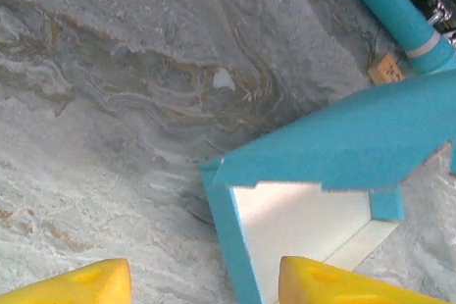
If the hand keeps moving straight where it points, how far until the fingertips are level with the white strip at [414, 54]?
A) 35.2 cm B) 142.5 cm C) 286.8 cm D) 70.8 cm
A) 35.2 cm
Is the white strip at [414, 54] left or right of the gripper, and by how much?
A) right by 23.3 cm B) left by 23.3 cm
A) right by 23.3 cm
